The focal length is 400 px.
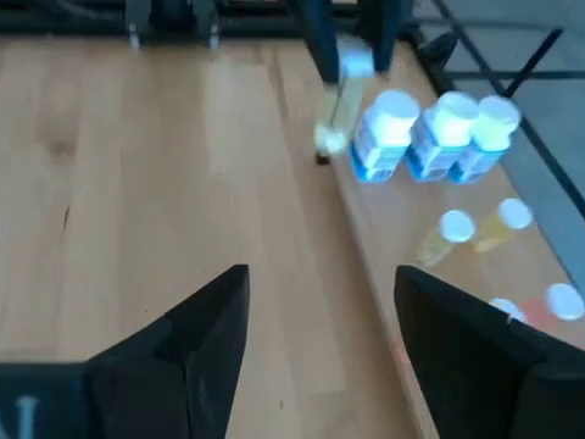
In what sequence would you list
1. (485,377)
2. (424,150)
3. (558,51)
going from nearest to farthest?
1. (485,377)
2. (424,150)
3. (558,51)

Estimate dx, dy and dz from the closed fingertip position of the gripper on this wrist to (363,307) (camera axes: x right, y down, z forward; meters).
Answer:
(0.061, 0.067, 0.272)

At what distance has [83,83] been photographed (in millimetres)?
478

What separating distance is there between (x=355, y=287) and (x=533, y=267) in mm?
171

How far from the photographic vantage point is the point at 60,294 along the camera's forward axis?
33.8 cm

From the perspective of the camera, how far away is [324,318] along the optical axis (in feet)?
1.209

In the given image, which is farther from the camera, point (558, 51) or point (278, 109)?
point (558, 51)

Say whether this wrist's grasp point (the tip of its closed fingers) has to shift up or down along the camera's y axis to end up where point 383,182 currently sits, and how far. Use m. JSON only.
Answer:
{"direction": "up", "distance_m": 0.056}

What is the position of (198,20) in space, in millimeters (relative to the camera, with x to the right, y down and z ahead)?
(-131, -276, 540)

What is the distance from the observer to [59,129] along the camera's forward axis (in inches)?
17.06

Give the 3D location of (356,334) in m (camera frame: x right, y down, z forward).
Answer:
(0.059, 0.106, 0.365)

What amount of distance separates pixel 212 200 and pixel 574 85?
96.54 inches

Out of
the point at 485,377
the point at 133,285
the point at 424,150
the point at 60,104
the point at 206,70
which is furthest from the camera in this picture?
the point at 206,70

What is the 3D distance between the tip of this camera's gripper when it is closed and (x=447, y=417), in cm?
4.4

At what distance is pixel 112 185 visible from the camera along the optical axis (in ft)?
1.333

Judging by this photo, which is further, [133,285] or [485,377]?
[133,285]

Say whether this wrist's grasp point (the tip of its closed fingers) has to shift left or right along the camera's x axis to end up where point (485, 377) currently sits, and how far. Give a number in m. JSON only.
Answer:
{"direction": "right", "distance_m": 0.025}

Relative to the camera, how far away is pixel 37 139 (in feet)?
1.382

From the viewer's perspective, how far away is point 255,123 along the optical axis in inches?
19.31

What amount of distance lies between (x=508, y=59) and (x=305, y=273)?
244.2cm

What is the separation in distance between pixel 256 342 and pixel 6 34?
1.683 ft

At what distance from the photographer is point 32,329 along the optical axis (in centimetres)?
31.8

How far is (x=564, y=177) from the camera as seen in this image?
5.494ft

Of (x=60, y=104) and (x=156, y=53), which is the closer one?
(x=60, y=104)

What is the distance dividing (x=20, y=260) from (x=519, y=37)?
9.526 feet

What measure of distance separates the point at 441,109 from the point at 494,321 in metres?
0.335

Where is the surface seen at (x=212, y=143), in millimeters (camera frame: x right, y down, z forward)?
(-94, -89, 461)
